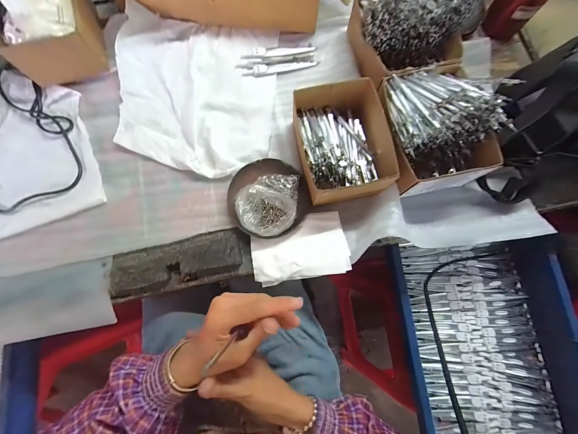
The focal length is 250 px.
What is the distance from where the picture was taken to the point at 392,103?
0.34 m

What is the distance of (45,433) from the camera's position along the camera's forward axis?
266 millimetres

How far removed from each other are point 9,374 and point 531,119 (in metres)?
0.87

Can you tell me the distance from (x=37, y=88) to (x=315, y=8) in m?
0.47

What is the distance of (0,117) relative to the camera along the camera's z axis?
1.317 ft

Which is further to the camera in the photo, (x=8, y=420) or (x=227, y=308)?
(x=8, y=420)

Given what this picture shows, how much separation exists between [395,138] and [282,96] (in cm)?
19.6

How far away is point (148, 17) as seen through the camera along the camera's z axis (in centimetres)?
42.3

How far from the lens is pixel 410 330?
1.387 feet

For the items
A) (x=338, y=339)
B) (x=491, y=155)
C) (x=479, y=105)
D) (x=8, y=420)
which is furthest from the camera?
(x=338, y=339)

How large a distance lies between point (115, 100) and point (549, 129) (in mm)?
669

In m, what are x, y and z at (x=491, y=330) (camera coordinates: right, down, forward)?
(0.372, 0.208, 0.461)

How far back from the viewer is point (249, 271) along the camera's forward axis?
361 millimetres

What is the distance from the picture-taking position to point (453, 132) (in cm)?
32.1

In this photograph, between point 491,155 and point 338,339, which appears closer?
point 491,155

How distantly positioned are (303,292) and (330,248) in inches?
4.64

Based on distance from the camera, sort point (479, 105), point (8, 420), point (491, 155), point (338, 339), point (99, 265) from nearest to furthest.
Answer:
1. point (479, 105)
2. point (491, 155)
3. point (99, 265)
4. point (8, 420)
5. point (338, 339)

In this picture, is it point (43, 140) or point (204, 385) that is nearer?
point (204, 385)

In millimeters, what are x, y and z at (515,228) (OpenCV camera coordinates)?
(318, 16, 353)

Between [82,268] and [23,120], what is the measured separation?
0.26m

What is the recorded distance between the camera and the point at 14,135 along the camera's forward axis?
1.293 feet

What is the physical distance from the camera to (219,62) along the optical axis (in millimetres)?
421

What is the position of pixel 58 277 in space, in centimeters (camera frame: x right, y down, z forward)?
(-31.9, 8.3, 34.9)
